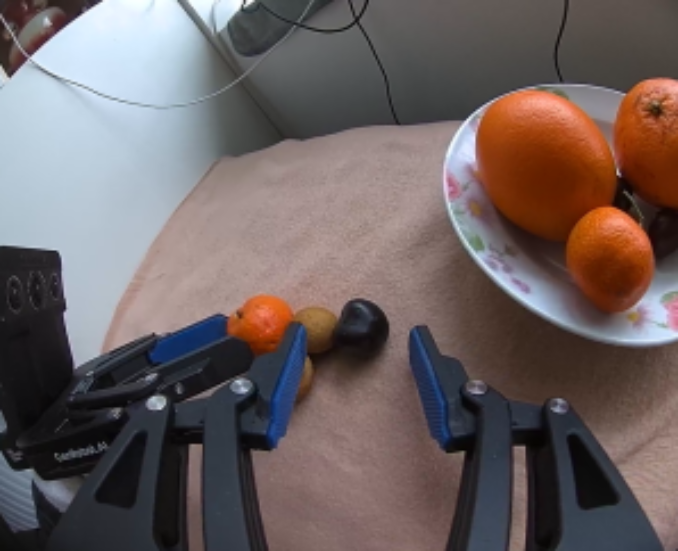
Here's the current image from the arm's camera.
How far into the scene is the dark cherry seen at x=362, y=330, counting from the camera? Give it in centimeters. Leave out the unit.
12.9

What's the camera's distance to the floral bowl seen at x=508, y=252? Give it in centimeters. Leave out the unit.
10.7

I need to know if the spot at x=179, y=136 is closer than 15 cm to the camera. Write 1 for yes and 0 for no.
0

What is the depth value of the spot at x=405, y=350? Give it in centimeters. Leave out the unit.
13.3

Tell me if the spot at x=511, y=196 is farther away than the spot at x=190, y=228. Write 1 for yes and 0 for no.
0

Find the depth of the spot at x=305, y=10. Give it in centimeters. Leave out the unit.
24.2

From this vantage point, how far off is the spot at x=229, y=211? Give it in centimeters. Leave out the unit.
29.8

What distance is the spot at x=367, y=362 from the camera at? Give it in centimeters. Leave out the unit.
13.9

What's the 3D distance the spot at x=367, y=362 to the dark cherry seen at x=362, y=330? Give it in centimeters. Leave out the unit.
2.1

